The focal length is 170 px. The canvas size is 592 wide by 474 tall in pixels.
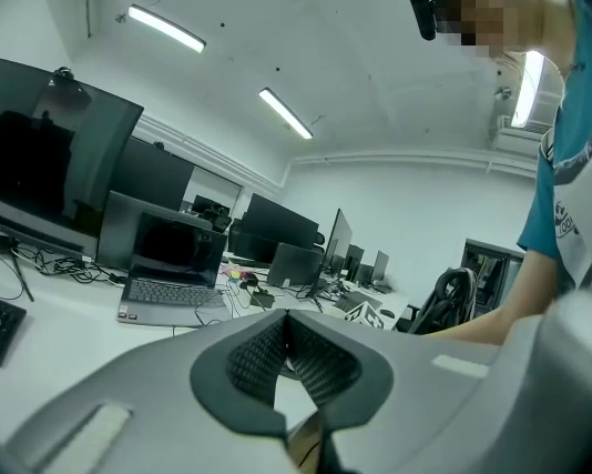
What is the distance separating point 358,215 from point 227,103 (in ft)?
10.391

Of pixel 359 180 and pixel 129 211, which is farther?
pixel 359 180

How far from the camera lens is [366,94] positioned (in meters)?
1.904

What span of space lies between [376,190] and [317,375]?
3.040 meters

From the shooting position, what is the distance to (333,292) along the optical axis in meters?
1.136

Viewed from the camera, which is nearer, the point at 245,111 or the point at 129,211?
the point at 129,211

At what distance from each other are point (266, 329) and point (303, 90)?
314.7 centimetres

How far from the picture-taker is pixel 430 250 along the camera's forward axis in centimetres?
202.8

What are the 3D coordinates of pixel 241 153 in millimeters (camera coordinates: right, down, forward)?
(-1068, -1641, 2969)

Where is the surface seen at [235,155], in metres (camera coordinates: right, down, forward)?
(-1.155, -1.567, 2.903)

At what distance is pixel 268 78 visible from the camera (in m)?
2.014

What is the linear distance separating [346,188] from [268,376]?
10.585 feet

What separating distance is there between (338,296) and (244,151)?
3.140m

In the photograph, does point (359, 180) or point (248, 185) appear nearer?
point (359, 180)

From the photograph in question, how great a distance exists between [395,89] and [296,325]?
291.5 cm

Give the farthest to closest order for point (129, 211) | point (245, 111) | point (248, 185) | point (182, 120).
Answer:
point (248, 185), point (245, 111), point (182, 120), point (129, 211)

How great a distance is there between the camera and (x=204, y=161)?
2685 millimetres

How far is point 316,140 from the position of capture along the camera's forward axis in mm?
3233

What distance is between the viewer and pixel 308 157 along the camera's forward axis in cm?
350.7

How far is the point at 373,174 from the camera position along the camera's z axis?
8.958ft

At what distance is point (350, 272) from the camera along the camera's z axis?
73.21 inches

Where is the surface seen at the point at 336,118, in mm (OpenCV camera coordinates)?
(734, -2068, 2523)

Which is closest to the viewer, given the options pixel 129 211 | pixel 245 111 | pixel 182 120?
pixel 129 211
